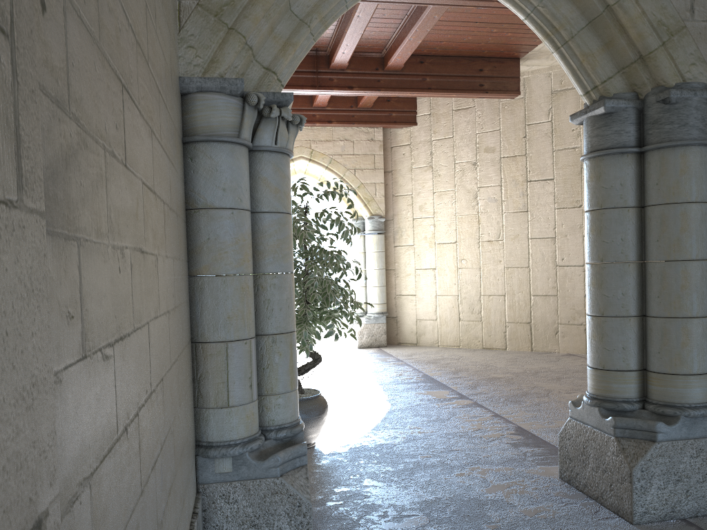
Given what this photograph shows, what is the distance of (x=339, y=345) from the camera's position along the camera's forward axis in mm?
8584

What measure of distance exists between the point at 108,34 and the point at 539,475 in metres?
2.84

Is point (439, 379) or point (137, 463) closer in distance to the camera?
point (137, 463)

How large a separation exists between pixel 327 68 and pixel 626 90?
4.31 metres

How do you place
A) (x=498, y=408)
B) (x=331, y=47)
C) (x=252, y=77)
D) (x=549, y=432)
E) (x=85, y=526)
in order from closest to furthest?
(x=85, y=526) → (x=252, y=77) → (x=549, y=432) → (x=498, y=408) → (x=331, y=47)

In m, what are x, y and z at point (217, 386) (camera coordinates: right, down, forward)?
(-0.48, 0.32, 2.13)

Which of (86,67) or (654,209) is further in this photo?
(654,209)

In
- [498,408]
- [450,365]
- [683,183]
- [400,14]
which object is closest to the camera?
[683,183]

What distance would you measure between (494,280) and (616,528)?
17.5 ft

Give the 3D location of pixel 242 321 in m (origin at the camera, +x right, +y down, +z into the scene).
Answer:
(-0.39, 0.10, 2.17)

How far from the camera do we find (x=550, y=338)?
725cm

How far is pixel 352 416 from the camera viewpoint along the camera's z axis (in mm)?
4416

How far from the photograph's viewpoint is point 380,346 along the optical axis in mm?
8219

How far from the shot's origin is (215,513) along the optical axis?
215 centimetres

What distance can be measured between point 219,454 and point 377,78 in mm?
5248

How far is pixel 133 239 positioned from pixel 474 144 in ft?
23.3

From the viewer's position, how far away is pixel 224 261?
6.98 feet

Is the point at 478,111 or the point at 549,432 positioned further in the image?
the point at 478,111

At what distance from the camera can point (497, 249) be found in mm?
7563

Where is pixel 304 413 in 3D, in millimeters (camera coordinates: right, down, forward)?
(-285, 690, 3529)

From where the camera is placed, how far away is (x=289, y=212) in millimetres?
2394

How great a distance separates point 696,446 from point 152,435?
225 centimetres

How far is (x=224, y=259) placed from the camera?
2.13m
